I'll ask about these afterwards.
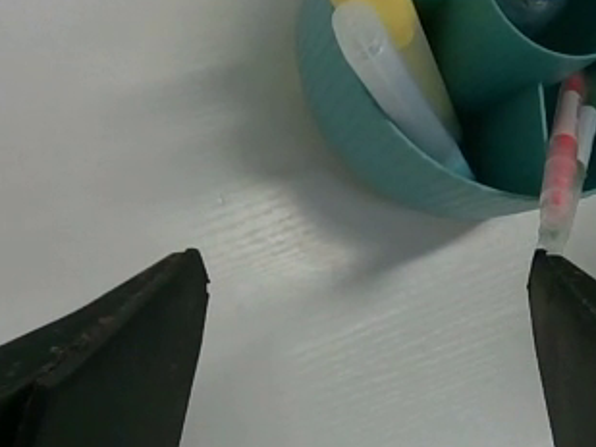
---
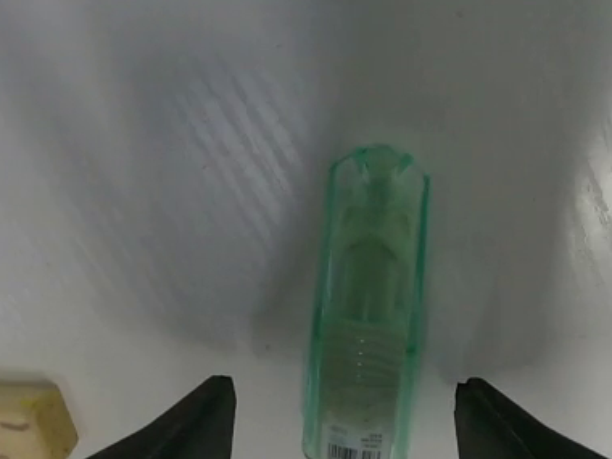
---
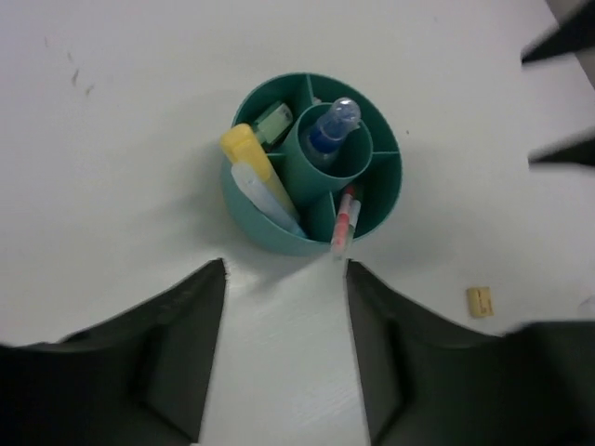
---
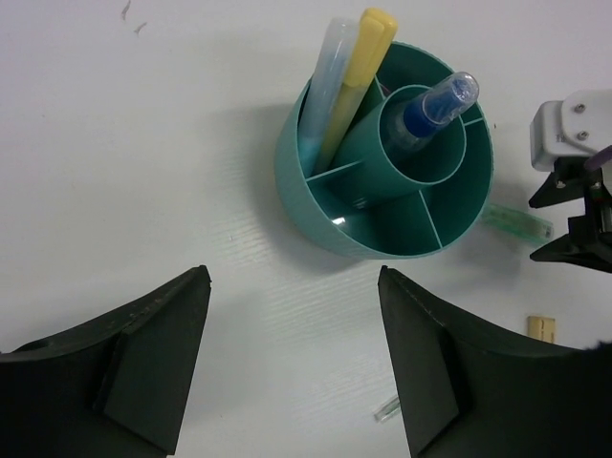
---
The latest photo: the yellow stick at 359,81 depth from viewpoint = 24.1 cm
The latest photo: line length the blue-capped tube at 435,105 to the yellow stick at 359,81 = 6.4 cm
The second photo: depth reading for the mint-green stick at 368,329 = 13.6 cm
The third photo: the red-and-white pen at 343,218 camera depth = 27.1 cm
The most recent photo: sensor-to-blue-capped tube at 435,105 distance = 19.6 cm
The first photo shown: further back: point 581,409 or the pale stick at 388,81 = The pale stick at 388,81
